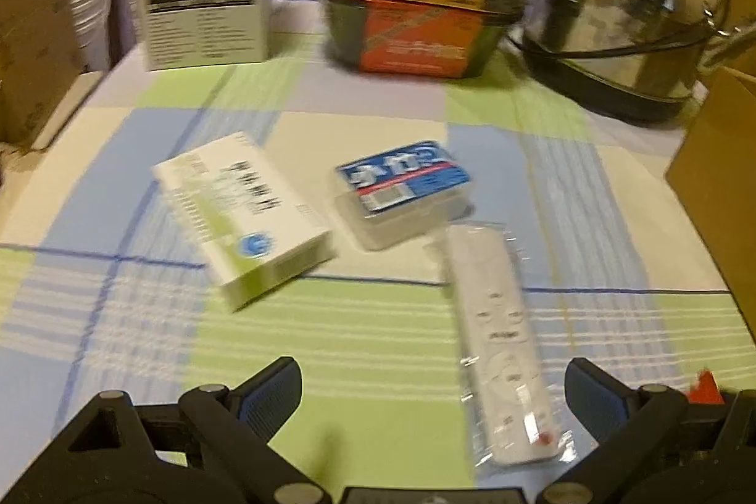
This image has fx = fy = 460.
* **the pill box at (393,196) major axis length:** 8.6 cm
* **camera proximity the white carton at (256,232) vs the steel kettle:** The white carton
* **direct distance the white carton at (256,232)–the steel kettle at (629,12):** 39.8 cm
* **gripper opening for the pill box at (393,196):** 5.9 cm
